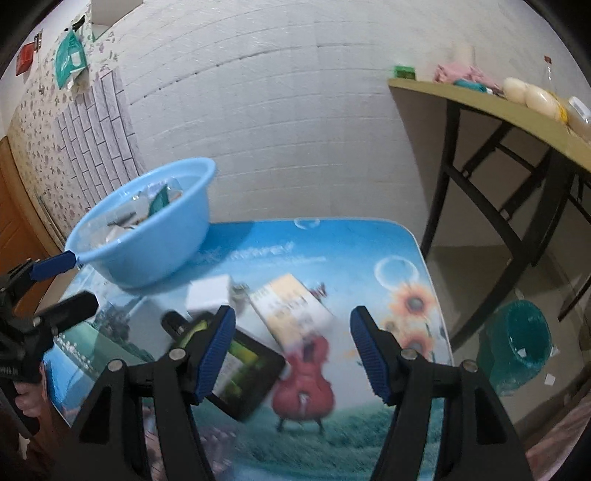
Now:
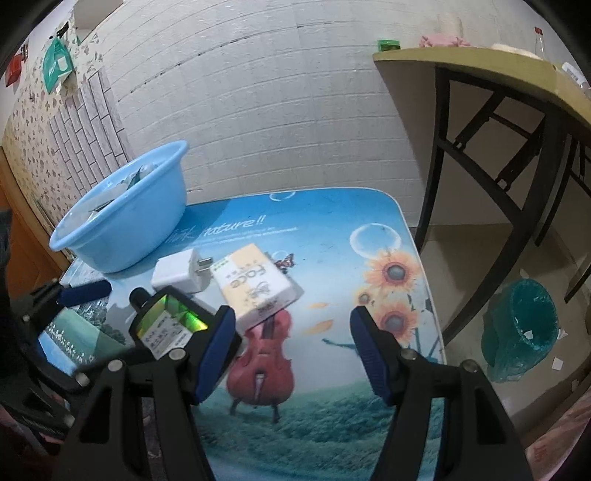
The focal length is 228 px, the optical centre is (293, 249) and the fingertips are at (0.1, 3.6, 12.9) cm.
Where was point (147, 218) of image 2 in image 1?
[174, 239]
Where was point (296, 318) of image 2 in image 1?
[333, 343]
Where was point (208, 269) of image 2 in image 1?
[244, 296]
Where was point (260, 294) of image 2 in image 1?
[305, 325]
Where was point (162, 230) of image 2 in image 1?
[187, 251]
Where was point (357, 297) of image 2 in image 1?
[383, 325]
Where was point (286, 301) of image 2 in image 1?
[325, 330]
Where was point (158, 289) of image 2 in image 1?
[194, 314]
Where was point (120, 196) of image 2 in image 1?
[151, 218]
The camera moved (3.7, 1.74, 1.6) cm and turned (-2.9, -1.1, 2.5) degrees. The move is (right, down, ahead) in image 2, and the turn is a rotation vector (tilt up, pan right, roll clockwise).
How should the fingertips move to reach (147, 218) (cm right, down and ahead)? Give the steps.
Match in image 1: (174, 239)
Lens distortion: too large to triangulate
Depth by eye ≈ 21.4 cm
Right of the camera ≈ -16.2 cm
Down from the camera ≈ -3.5 cm
Offset = (right, down, depth) - fingertips = (-16.2, -3.5, 21.4) - (0.1, 3.6, 12.9) = (-16.3, -7.1, 8.5) cm
Would the fingertips close on that exact spot? no
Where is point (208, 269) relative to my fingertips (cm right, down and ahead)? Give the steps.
Match in image 1: (244, 296)
Lens distortion: too large to triangulate
Depth by eye ≈ 19.6 cm
Right of the camera ≈ -7.7 cm
Down from the camera ≈ 1.8 cm
Offset = (right, down, depth) - fingertips = (-7.7, 1.8, 19.6) - (0.1, 3.6, 12.9) = (-7.8, -1.8, 6.7) cm
Would the fingertips close on that exact spot? no
